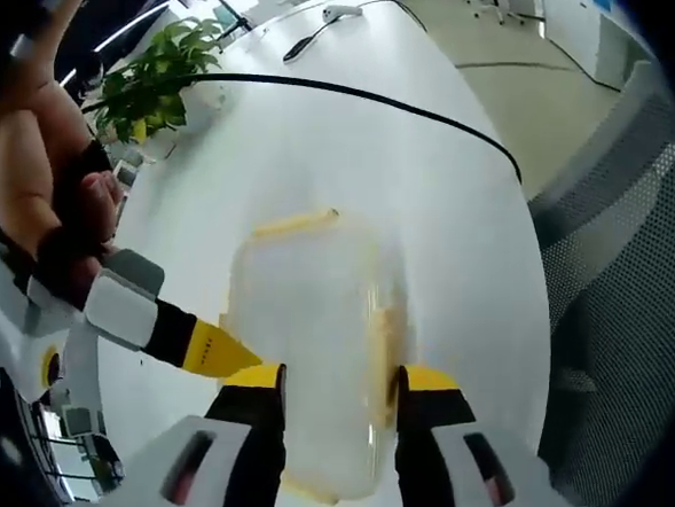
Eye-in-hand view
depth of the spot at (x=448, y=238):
0.180m
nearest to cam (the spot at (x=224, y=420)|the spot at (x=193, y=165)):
The spot at (x=224, y=420)
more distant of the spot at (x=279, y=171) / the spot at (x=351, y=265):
The spot at (x=279, y=171)
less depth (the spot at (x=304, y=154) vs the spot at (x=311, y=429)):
The spot at (x=311, y=429)
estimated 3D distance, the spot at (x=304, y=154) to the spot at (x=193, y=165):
0.322m
